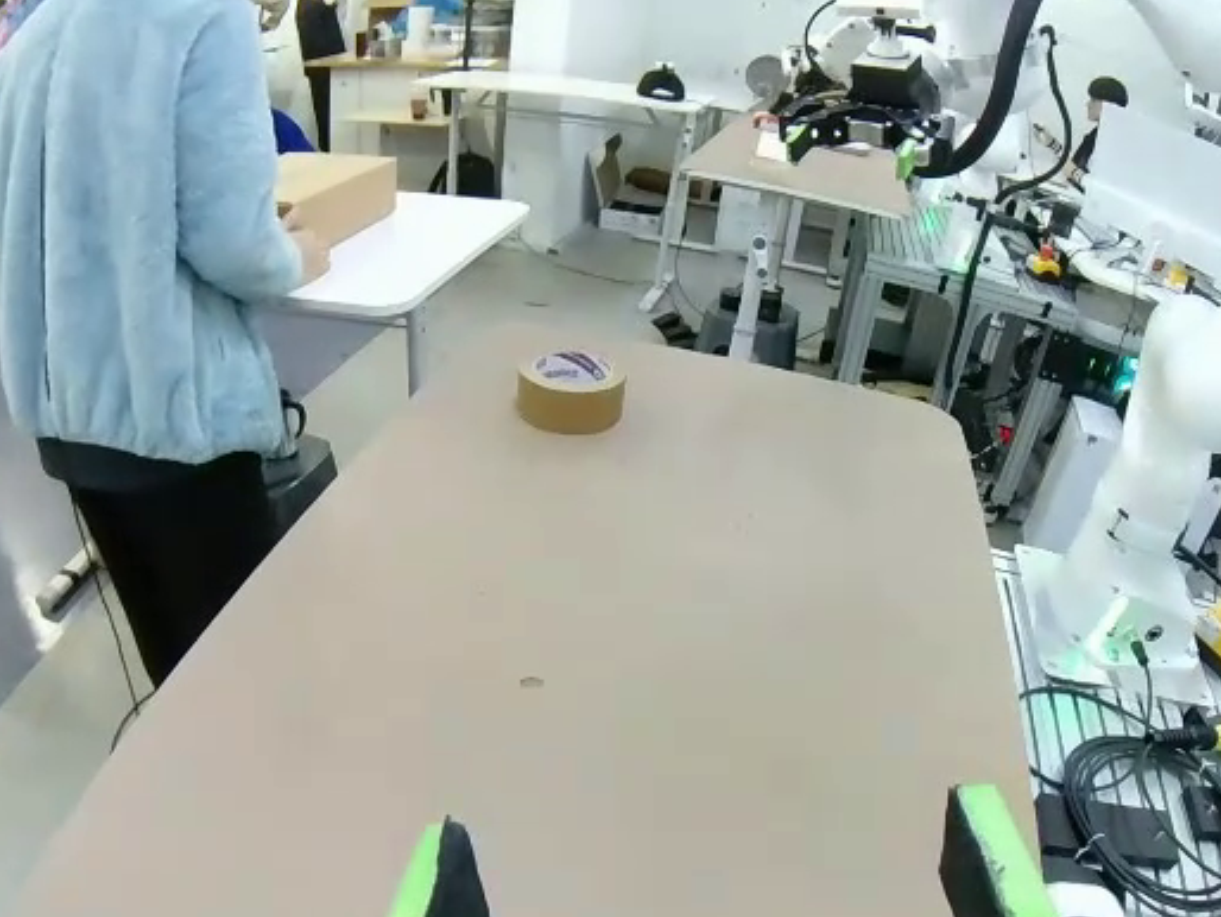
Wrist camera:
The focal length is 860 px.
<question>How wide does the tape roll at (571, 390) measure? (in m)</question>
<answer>about 0.107m</answer>
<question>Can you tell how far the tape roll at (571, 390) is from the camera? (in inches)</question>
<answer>about 32.4in</answer>
